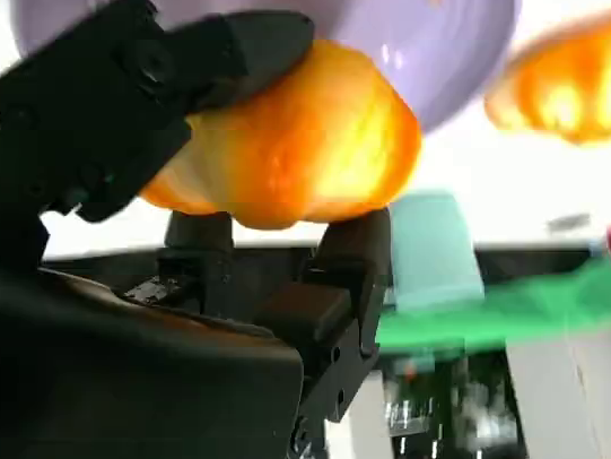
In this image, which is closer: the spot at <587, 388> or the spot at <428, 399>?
For the spot at <587, 388> versus the spot at <428, 399>, closer to the camera is the spot at <587, 388>.

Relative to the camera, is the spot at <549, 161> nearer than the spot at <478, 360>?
Yes

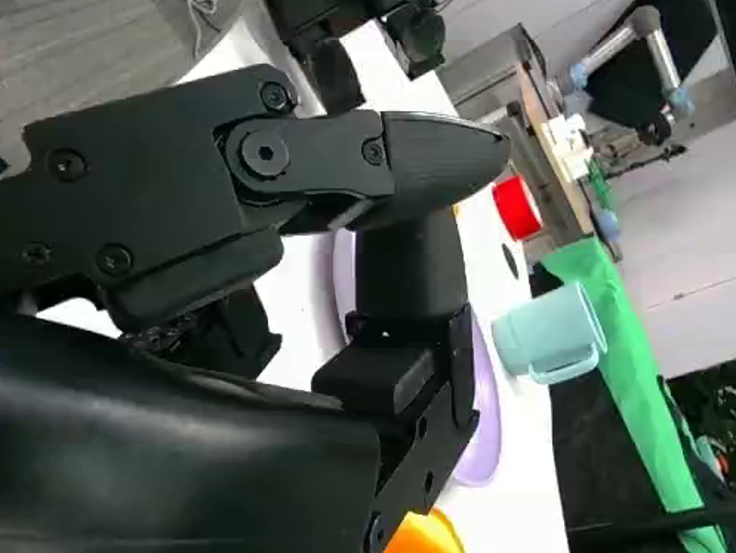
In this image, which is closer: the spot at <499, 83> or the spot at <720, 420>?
For the spot at <499, 83> versus the spot at <720, 420>, closer to the camera is the spot at <499, 83>.

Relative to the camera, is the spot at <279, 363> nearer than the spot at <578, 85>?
Yes

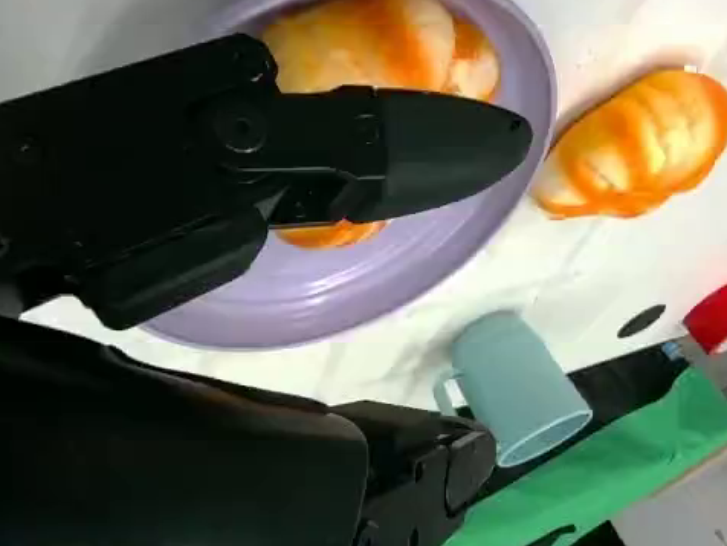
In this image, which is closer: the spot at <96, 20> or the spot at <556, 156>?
For the spot at <96, 20> versus the spot at <556, 156>, closer to the camera is the spot at <96, 20>.

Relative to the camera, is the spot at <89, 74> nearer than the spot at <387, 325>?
Yes

